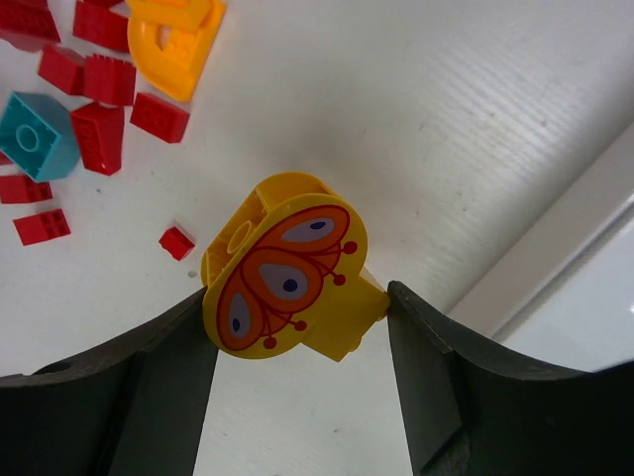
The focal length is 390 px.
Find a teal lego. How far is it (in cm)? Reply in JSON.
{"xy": [38, 141], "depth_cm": 19.1}
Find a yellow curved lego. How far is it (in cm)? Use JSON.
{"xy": [172, 66], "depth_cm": 17.8}
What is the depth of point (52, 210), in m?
0.222
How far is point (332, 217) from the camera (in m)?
0.121
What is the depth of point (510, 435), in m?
0.057
